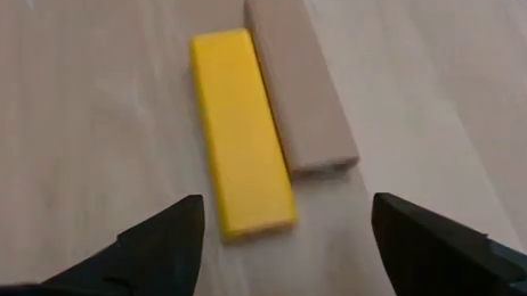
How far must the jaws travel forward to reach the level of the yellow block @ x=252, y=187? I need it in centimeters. 0.8 cm forward.
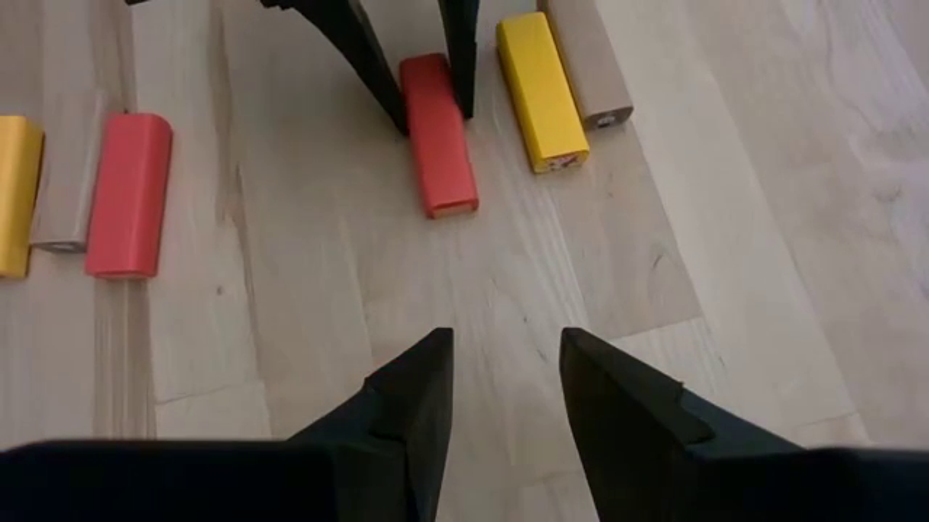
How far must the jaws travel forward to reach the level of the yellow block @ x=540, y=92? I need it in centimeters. 12.9 cm forward.
